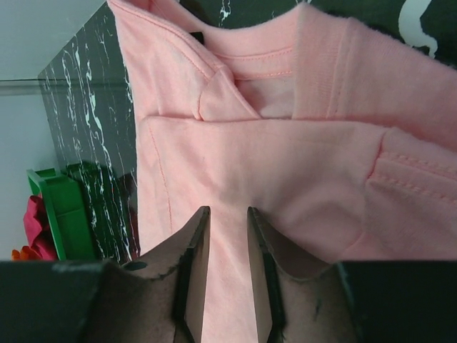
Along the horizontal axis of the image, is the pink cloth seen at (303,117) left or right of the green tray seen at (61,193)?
right
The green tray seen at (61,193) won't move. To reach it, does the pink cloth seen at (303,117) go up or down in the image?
down
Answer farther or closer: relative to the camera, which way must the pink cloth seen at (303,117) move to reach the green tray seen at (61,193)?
farther
